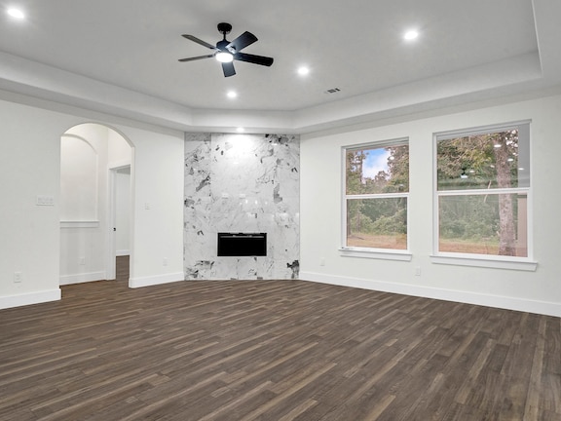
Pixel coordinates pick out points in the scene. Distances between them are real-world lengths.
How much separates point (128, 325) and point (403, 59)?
4.48m

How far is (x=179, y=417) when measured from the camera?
1.96m

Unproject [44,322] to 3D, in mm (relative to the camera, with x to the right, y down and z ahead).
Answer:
(-2649, 1250, 3753)

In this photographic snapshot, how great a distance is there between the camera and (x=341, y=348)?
3092 mm

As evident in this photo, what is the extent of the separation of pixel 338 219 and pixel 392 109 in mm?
2060

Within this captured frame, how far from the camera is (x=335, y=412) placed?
207 centimetres

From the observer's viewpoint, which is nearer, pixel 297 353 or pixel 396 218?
pixel 297 353

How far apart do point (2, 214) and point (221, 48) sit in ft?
11.5

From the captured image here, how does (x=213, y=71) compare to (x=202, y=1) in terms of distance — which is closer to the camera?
(x=202, y=1)

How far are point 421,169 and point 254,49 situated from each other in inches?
122

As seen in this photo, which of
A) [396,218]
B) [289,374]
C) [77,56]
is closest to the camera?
[289,374]

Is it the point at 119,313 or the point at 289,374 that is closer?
the point at 289,374

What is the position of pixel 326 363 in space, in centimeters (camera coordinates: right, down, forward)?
(37, 123, 275)

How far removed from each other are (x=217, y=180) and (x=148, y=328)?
3.48 metres

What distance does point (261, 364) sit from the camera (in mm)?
2708

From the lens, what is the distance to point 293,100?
576cm

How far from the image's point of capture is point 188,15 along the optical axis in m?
3.27

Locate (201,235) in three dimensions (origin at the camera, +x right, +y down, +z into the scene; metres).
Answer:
(-1.51, 0.47, 6.42)

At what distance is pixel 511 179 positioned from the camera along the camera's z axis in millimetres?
4702

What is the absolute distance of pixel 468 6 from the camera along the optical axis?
124 inches

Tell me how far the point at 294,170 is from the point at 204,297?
9.93ft

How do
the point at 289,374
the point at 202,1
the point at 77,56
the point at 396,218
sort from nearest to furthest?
the point at 289,374
the point at 202,1
the point at 77,56
the point at 396,218

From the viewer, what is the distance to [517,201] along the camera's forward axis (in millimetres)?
4644
